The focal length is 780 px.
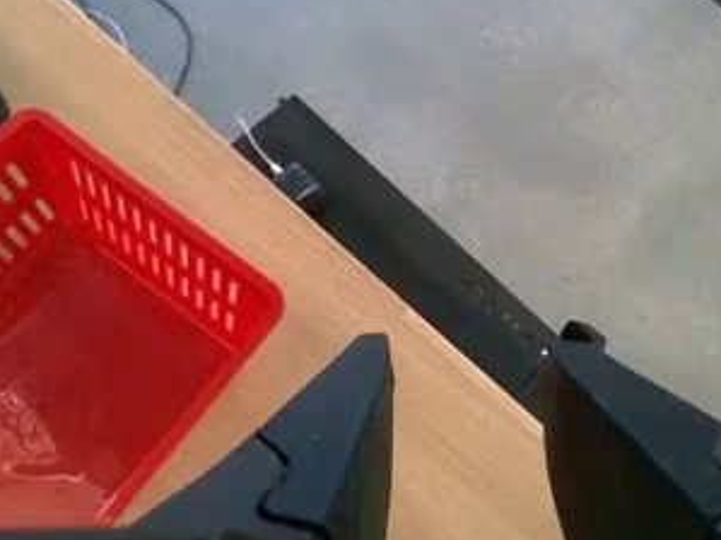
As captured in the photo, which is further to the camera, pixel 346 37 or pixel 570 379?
pixel 346 37

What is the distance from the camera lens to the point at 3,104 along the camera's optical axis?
0.31 metres

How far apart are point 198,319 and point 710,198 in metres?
1.44

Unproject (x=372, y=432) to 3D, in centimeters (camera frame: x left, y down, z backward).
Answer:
(-0.1, 1.6, -7.8)

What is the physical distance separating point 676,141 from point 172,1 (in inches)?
41.39

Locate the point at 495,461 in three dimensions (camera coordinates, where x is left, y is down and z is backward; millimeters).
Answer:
(-51, 72, -296)

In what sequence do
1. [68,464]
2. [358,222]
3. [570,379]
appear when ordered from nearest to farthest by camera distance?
[570,379], [68,464], [358,222]

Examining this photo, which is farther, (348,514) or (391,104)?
(391,104)

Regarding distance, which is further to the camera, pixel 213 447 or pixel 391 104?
pixel 391 104

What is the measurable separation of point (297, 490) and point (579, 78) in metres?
1.64

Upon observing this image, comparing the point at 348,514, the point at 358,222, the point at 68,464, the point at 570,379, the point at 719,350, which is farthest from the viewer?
the point at 719,350

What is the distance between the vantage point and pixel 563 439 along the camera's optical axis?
94 mm

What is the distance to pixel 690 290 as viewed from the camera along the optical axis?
1436mm

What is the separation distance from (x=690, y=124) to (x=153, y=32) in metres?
1.10

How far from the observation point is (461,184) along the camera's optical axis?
1.46 metres

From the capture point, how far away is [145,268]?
298 millimetres

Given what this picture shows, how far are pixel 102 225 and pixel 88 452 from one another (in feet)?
0.27

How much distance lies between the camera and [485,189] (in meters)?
1.46

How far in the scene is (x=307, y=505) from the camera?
0.204ft

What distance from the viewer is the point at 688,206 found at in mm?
1500

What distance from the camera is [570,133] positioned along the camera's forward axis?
5.009ft

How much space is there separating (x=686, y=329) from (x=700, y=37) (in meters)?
0.68

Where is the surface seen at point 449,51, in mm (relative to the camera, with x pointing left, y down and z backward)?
(-184, -445, -1564)
